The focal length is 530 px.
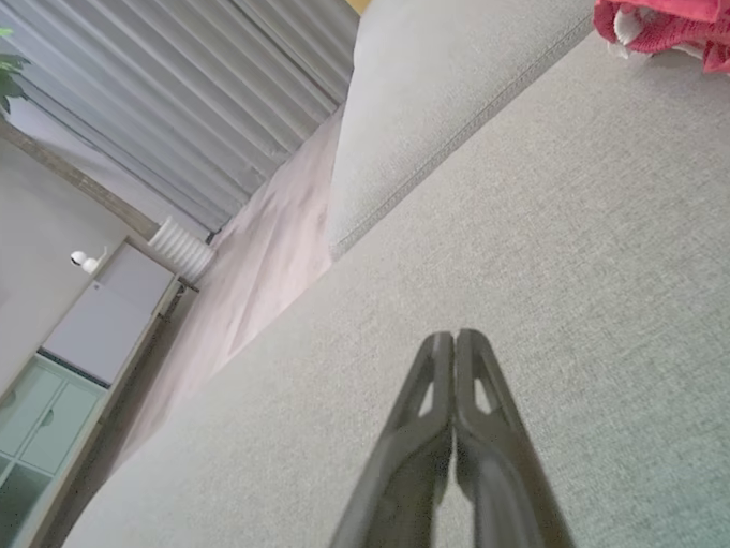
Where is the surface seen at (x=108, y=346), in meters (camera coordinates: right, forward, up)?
(-1.164, 2.615, -0.341)

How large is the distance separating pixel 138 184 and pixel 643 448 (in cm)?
425.2

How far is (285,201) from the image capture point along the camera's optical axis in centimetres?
302.4

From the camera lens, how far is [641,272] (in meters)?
0.186

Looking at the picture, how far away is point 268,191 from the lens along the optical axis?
3665 millimetres

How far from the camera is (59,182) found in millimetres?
3485

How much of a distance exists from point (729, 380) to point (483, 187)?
0.208m

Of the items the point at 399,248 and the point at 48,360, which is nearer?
the point at 399,248

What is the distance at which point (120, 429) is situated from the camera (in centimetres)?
257.8

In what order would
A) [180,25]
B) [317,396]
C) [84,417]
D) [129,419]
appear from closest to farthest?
1. [317,396]
2. [84,417]
3. [129,419]
4. [180,25]

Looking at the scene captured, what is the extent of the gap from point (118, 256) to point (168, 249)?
47.8 centimetres

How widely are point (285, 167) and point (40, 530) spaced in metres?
2.499

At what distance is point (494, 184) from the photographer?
31.6 cm

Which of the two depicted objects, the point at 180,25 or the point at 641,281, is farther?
the point at 180,25

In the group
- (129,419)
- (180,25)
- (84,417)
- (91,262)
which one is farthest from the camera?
(180,25)

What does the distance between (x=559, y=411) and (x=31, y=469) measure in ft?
7.720

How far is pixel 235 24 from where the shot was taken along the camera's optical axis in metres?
3.547

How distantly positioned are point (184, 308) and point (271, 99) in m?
1.522

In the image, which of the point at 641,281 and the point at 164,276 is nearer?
the point at 641,281

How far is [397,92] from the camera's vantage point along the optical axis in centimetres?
75.3

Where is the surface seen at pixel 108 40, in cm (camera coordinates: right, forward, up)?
(-157.2, 362.1, 144.7)

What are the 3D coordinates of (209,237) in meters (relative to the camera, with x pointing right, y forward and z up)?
(-1.164, 4.292, 0.269)

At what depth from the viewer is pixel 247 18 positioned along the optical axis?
3530 mm
